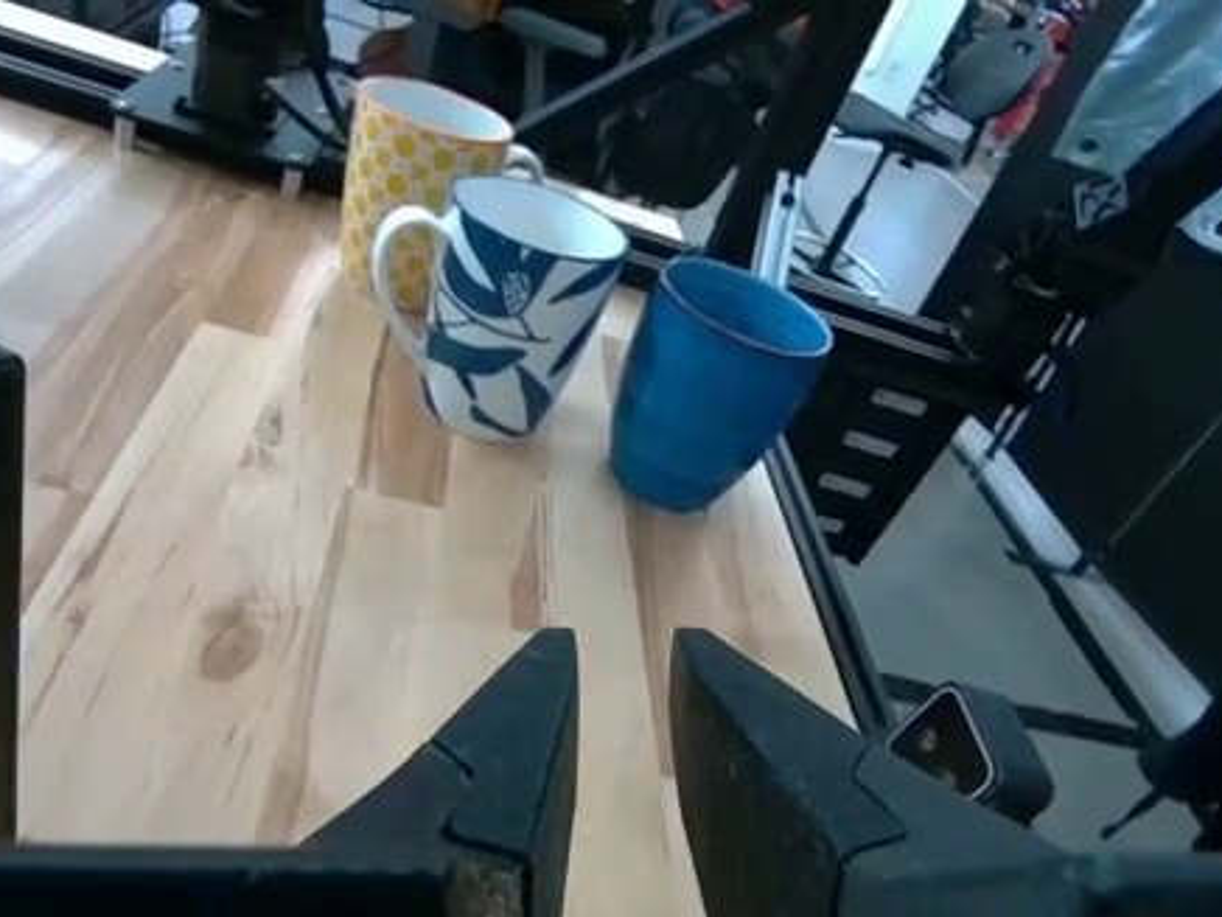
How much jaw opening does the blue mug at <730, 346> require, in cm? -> 7.9
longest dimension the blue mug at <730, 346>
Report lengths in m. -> 0.124
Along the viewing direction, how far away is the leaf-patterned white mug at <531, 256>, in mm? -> 385
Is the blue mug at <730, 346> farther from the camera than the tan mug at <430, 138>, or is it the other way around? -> tan mug
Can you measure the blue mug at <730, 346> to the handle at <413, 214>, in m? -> 0.149
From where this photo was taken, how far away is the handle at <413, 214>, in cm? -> 39.6
